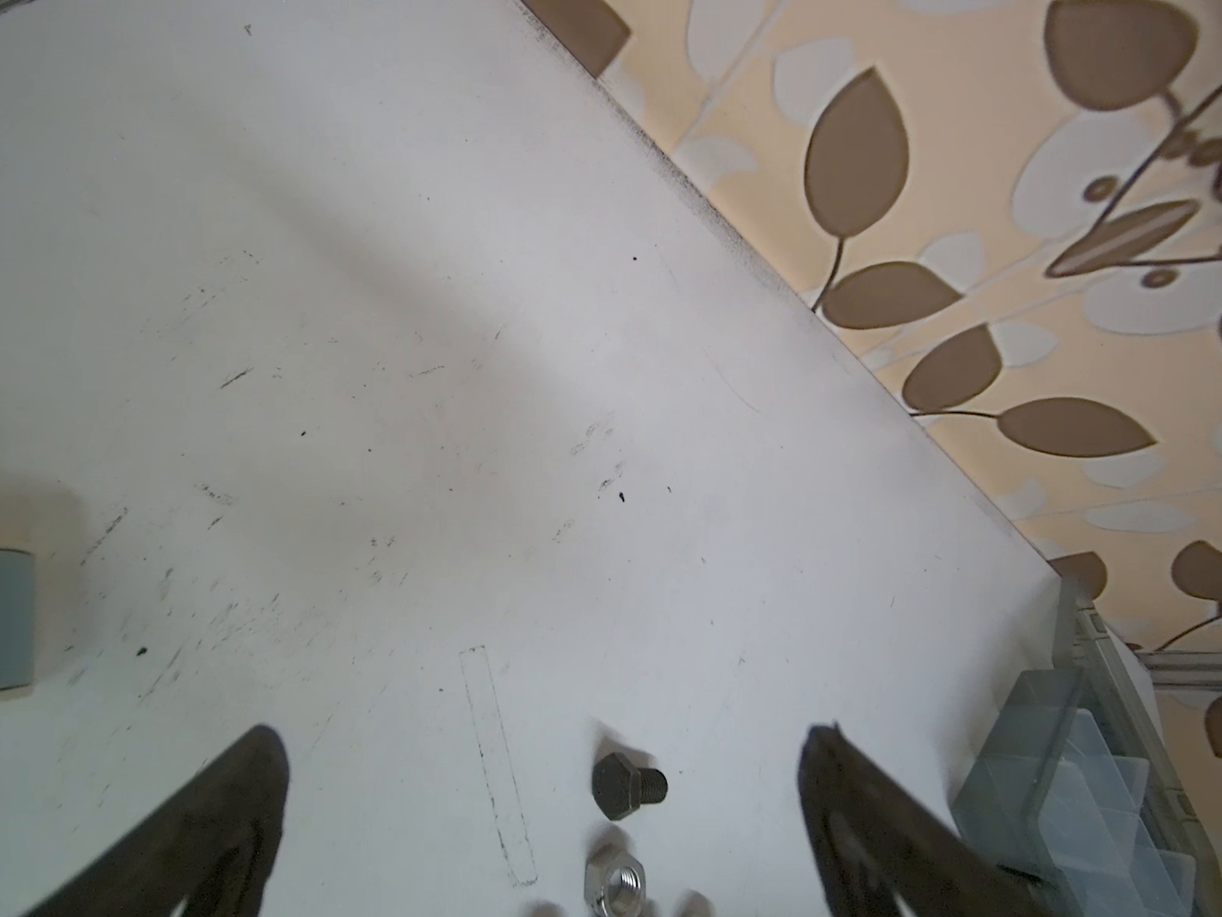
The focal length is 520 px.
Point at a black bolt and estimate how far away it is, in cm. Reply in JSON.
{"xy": [626, 786], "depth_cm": 22.3}
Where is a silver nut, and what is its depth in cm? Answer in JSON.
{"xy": [616, 873], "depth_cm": 22.2}
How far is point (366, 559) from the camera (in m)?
0.213
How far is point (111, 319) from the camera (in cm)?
19.2
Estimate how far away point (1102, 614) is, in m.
0.611
